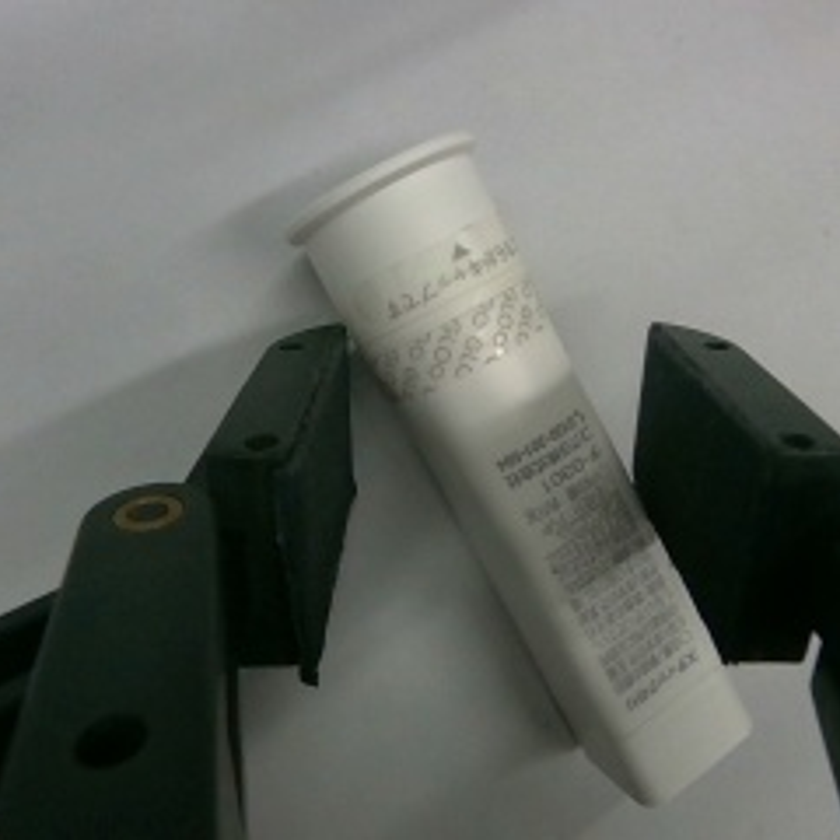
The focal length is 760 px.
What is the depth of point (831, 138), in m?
0.135
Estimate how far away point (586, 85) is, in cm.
12.1
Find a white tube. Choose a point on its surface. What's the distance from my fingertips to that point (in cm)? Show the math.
Where the fingertips would meet: pixel (513, 463), depth ~ 11.2 cm
White tube: pixel (526, 460), depth ~ 9.3 cm
Forward = object depth - fingertip depth = 9.3 - 11.2 = -1.9 cm
Right of the fingertips ~ 0.0 cm
Down from the fingertips ~ -0.2 cm
Distance = sqrt(forward**2 + right**2 + down**2) = sqrt((-1.9)**2 + 0.0**2 + (-0.2)**2) = 1.9 cm
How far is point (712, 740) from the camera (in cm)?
10.1
